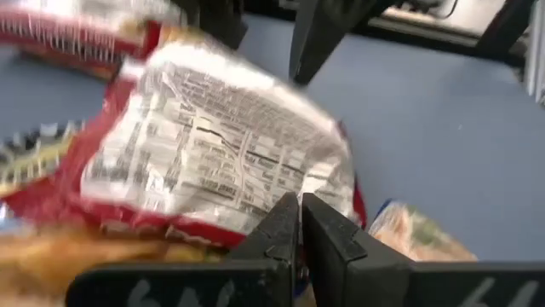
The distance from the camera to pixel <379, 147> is 21 centimetres.
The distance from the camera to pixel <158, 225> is 9 centimetres.
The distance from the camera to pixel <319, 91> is 25 centimetres.
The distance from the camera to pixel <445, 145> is 23 centimetres.
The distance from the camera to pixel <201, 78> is 11 centimetres.
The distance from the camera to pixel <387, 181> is 18 centimetres.
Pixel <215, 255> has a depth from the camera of 10 centimetres.
